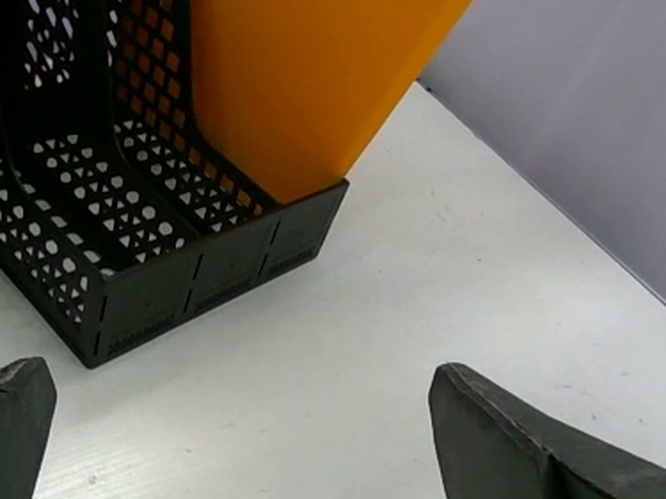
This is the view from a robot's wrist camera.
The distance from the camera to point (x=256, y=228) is 51.7 centimeters.
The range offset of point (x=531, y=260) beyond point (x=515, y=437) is 67.3 centimeters.
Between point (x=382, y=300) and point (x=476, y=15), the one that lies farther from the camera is point (x=476, y=15).
